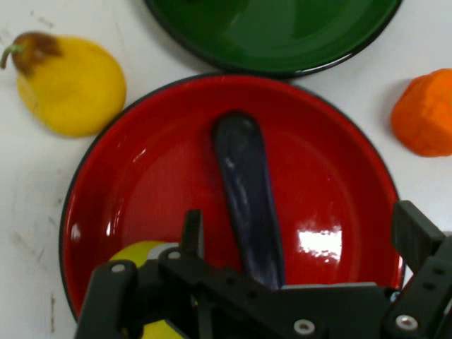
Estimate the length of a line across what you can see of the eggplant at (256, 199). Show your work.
True span ~ 3.1 cm
Edges: (228, 206), (272, 196)
Apparent span = sqrt((272 - 228)**2 + (206 - 196)**2) = 45 px
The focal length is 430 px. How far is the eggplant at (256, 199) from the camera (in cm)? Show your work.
Distance from the camera = focal length * true span / apparent span = 430 * 3.1 / 45 = 29.6 cm
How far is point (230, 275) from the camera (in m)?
0.118
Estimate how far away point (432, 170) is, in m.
0.334
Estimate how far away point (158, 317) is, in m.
0.135
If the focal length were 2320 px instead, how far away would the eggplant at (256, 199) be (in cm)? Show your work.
Distance from the camera = focal length * true span / apparent span = 2320 * 3.1 / 45 = 159.8 cm
